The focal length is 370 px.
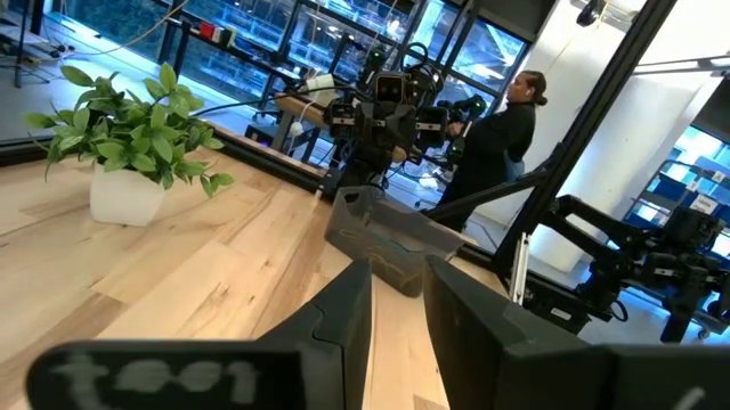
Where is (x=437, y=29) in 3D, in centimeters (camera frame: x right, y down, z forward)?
(68.0, -174.5, 356.2)

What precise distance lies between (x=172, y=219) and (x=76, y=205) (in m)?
0.096

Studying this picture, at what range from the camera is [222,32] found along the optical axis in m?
3.436

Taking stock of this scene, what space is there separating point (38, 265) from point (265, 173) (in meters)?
0.464

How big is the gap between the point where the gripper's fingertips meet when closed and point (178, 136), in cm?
32.9

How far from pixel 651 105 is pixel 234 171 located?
13.202ft

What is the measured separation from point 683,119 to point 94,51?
5.663 meters

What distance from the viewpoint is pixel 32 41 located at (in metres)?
3.330

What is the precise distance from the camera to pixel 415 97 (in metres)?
0.630

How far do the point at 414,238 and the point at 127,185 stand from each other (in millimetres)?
430

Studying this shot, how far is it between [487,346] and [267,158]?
0.784 metres

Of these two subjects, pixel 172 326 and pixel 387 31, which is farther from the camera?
pixel 387 31

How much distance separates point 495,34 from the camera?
362.8 cm

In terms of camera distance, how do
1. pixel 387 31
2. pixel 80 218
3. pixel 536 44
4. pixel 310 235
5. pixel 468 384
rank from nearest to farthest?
pixel 468 384, pixel 80 218, pixel 310 235, pixel 387 31, pixel 536 44

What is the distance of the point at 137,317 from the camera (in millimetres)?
302

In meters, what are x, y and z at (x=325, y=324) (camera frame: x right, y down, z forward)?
(-0.007, 0.021, 0.066)

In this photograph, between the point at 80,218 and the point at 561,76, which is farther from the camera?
the point at 561,76

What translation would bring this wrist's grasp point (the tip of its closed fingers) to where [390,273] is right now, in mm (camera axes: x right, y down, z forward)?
(24, 76, 432)

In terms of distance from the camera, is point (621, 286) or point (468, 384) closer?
point (468, 384)

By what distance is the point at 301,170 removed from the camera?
2.671 feet

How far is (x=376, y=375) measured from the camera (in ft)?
1.184

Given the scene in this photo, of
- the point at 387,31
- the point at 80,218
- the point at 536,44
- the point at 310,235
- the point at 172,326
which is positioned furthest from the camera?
the point at 536,44

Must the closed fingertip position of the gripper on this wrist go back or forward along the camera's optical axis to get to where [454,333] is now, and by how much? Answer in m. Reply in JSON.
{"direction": "back", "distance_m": 0.031}

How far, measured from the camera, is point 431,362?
0.417 meters

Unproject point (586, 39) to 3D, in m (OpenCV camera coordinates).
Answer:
(2.163, -1.673, 3.602)

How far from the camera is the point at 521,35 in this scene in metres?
3.632

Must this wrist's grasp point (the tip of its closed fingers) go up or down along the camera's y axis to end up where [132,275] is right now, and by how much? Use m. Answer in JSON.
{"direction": "down", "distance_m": 0.043}
